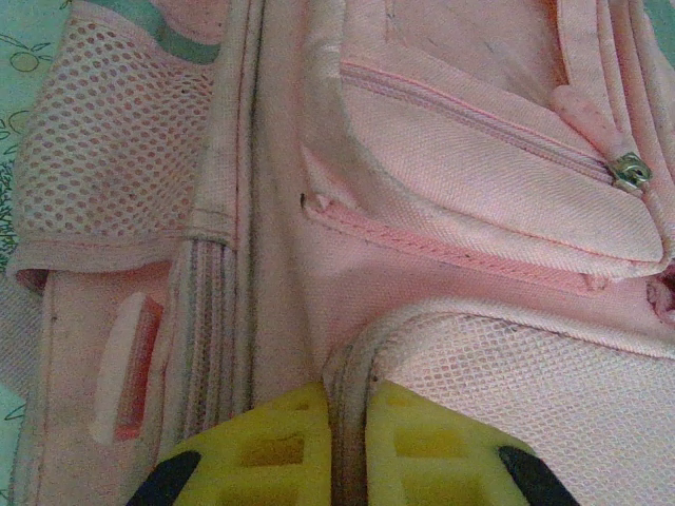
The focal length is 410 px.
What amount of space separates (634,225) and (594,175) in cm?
1.9

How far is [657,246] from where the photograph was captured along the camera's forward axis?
123 millimetres

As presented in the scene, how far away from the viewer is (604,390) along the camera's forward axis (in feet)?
0.36

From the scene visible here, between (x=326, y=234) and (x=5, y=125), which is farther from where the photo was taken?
(x=5, y=125)

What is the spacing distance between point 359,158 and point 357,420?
53 millimetres

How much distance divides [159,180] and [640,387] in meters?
0.15

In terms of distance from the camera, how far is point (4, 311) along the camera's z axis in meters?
0.12

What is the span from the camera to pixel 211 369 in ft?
0.31

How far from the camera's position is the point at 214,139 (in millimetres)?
103

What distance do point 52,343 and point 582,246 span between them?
14.7cm

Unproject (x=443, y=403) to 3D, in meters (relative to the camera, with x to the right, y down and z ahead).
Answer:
(0.023, 0.033, 0.091)

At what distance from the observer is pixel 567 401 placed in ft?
0.35

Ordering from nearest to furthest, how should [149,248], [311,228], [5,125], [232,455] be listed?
[232,455]
[311,228]
[149,248]
[5,125]

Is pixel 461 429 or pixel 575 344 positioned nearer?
pixel 461 429

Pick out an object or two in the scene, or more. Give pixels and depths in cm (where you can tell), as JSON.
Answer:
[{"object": "mesh side pocket", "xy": [116, 137]}, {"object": "backpack", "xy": [475, 158], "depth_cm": 10.4}]

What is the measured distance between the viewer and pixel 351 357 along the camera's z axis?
8.5cm

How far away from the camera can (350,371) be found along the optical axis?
0.272 ft

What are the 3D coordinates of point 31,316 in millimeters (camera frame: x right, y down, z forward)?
(-93, 19, 122)
